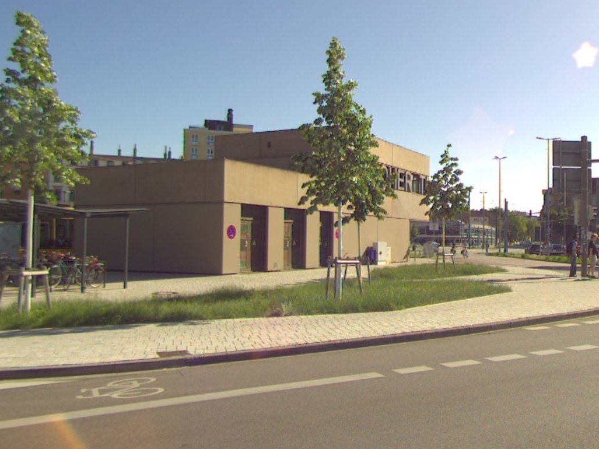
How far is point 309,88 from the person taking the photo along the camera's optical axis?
13923 millimetres

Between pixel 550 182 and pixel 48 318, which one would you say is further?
pixel 550 182

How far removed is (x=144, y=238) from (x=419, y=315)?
18.6m

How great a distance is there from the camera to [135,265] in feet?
87.6

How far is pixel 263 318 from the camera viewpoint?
10525 millimetres

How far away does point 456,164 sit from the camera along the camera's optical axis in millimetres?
25829

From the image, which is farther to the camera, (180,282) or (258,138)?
(258,138)

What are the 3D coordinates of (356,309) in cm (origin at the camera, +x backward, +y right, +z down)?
(-1168, 116, 166)

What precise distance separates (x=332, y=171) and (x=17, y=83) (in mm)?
6573

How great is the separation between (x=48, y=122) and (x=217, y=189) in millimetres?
11893

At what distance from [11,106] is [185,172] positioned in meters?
13.1

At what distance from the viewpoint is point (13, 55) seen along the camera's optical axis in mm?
12437

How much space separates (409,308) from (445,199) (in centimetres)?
1545

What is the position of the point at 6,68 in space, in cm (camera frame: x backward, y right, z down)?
(-1257, -565, -297)

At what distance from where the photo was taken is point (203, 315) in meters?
11.6

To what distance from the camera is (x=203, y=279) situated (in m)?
21.3

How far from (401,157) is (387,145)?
7.23 feet

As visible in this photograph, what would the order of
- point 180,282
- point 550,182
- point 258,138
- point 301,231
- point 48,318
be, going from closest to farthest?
1. point 48,318
2. point 180,282
3. point 550,182
4. point 301,231
5. point 258,138

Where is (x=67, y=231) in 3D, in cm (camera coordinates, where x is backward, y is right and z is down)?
(-2876, -1039, 31)

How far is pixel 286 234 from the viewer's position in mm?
28522

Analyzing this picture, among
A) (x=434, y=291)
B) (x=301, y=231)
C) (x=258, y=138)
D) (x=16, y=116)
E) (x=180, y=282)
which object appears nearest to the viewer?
(x=16, y=116)

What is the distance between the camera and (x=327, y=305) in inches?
477

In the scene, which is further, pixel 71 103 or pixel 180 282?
pixel 180 282
